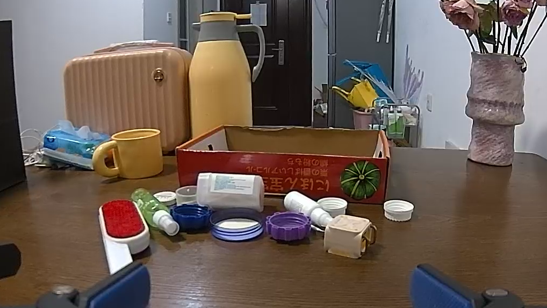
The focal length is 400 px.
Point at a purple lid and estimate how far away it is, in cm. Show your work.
Position in the image: (284, 224)
Endpoints: (265, 226), (310, 226)
Apparent span = 310 - 265 = 45 px
Physical span ≈ 5.2 cm
Distance = focal length × physical span / apparent span = 400 × 5.2 / 45 = 46.2 cm
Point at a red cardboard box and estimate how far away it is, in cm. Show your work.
Position in the image: (347, 164)
Endpoints: (175, 150), (388, 168)
Apparent span = √((388 - 175)² + (168 - 150)²) = 214 px
Physical span ≈ 32.2 cm
Distance = focal length × physical span / apparent span = 400 × 32.2 / 214 = 60.2 cm
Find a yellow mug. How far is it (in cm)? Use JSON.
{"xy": [135, 149], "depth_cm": 69.1}
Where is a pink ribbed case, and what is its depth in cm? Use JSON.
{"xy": [129, 88], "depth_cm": 82.5}
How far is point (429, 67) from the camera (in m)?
2.10
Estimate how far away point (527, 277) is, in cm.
36.0
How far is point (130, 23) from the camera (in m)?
2.84
